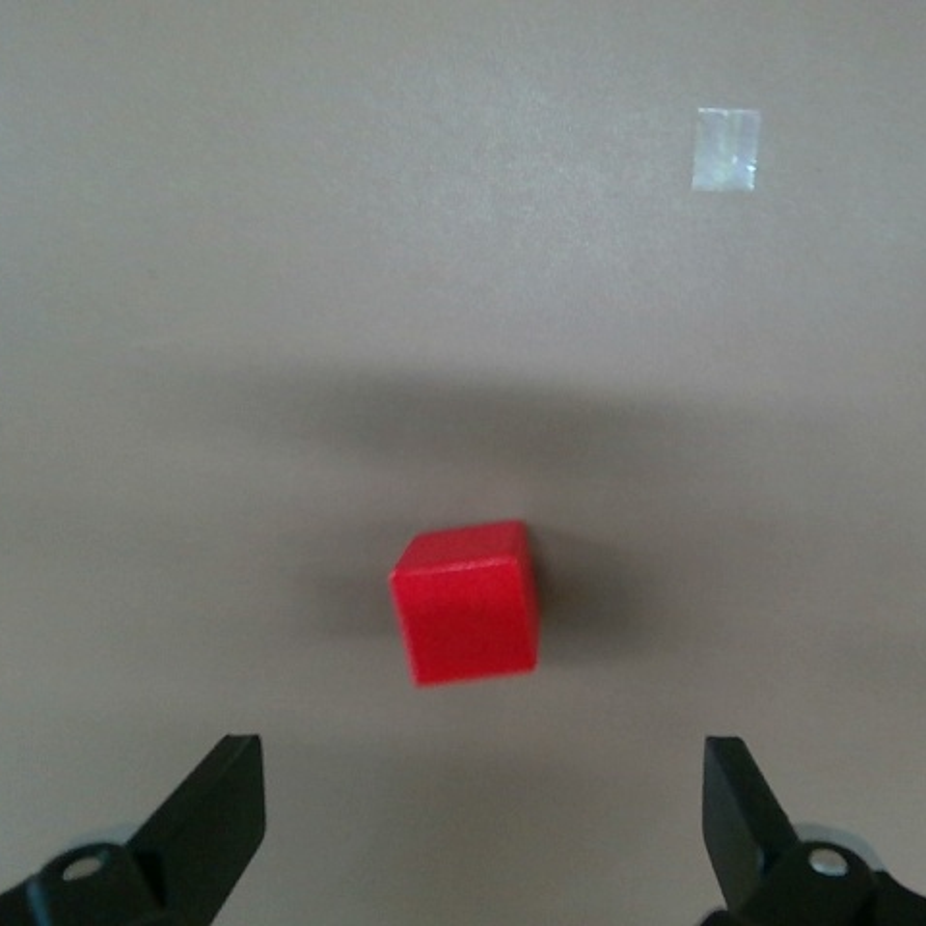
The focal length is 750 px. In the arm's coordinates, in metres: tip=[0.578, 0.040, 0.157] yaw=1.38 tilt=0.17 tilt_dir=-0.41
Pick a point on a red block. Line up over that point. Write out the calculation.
Red block: pixel (465, 604)
Going straight down, the gripper lands at: (518, 544)
Gap right in the image ~ -0.020 m
Gap up in the image ~ -0.019 m
Image right, in the arm's axes = (cos(yaw), sin(yaw)) = (cos(1.38), sin(1.38)) = (0.190, 0.982)
Image up, in the arm's axes = (-sin(yaw), cos(yaw)) = (-0.982, 0.190)
Move = gap right * image right + gap up * image up = -0.020 * (0.190, 0.982) + (-0.019) * (-0.982, 0.190) = (0.015, -0.023) m
New position = tip + move = (0.578, 0.040) + (0.015, -0.023) = (0.593, 0.017) m
Distance to move = sqrt(0.015**2 + (-0.023)**2) = 0.027 m
Lined up already (within 0.02 m)? 0.027 >= 0.02, so no
